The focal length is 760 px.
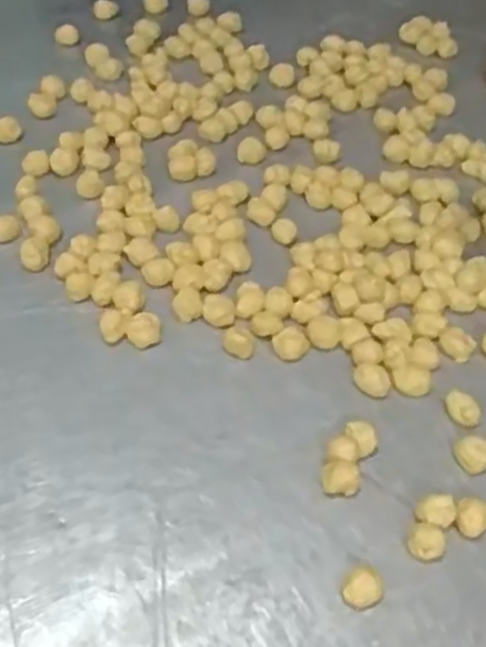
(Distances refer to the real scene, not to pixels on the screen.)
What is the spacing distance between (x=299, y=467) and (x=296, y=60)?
2.014ft

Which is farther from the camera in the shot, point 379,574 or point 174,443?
point 174,443

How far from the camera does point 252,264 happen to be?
31.95 inches

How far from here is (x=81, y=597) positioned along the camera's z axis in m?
0.61

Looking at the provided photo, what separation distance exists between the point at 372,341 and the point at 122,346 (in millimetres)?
249

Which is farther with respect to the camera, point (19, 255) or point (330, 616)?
point (19, 255)

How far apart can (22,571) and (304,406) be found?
280 millimetres

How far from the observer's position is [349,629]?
2.027 feet

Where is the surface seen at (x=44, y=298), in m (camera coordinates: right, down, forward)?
(-0.200, -0.026, 0.770)

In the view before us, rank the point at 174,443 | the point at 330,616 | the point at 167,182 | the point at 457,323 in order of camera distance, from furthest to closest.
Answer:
the point at 167,182 → the point at 457,323 → the point at 174,443 → the point at 330,616

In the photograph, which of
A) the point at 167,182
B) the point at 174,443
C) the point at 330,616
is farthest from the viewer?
the point at 167,182

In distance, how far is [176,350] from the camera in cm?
75.4

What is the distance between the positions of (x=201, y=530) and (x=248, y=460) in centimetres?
7.7

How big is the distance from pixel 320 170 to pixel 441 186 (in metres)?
0.15

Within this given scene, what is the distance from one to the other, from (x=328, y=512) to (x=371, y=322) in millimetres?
209

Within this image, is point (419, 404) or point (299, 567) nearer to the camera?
point (299, 567)

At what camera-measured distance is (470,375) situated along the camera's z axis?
0.75 metres

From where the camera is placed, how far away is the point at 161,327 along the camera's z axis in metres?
0.76

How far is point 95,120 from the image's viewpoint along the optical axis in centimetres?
92.2

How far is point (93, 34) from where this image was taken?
110.1cm

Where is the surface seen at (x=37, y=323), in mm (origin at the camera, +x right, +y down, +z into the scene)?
(-202, -1, 755)

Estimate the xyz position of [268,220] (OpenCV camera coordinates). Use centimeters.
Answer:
(2.9, -11.7, 85.9)

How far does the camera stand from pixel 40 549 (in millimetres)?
632
